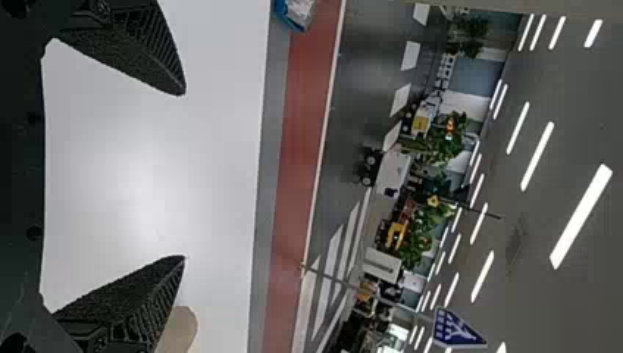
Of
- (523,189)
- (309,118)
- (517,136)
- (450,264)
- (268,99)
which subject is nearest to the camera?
(268,99)

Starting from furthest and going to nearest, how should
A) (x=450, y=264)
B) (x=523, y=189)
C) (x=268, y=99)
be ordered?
(x=450, y=264) > (x=523, y=189) > (x=268, y=99)

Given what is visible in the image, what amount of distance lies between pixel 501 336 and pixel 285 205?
13.467ft

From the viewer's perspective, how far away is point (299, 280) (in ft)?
12.796

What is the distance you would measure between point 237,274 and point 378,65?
174.82 inches

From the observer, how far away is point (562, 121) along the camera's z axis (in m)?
4.894

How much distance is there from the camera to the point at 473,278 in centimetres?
733.4

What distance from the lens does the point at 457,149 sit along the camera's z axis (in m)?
8.868

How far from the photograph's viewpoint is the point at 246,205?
561mm

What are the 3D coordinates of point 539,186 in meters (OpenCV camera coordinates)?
(3.610, 0.171, 4.986)

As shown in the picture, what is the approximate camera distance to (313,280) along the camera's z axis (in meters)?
4.548

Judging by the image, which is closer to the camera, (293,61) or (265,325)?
(293,61)

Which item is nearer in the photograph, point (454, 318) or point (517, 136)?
point (454, 318)

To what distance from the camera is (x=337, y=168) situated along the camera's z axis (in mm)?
4058

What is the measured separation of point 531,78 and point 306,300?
764.5 cm

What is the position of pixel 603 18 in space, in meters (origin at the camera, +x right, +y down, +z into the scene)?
(1.758, -0.946, 1.909)

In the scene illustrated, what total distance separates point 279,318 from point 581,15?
146.11 inches

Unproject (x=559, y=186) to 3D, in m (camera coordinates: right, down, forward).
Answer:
(3.339, 0.146, 4.252)

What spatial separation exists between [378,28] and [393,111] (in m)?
2.976

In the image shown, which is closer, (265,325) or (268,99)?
(268,99)

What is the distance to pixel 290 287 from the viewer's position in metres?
3.654

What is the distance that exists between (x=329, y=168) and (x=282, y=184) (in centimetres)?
122.0

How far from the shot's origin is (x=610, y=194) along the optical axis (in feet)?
9.923
